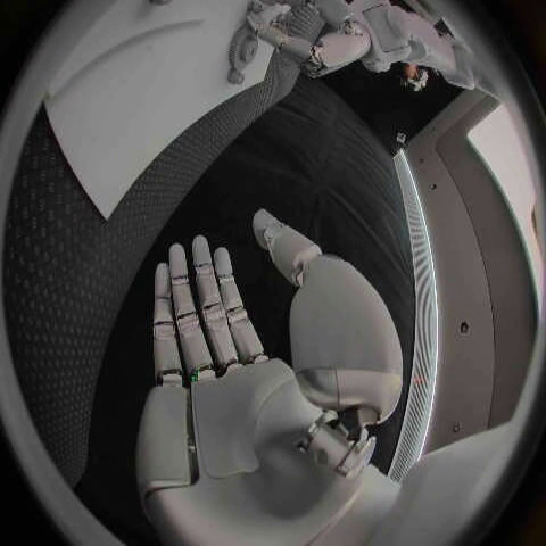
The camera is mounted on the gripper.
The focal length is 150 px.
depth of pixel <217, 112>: 19 centimeters
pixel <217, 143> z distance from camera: 26 centimeters
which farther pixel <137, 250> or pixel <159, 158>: pixel <137, 250>
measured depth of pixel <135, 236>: 16 centimeters
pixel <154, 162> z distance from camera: 13 centimeters
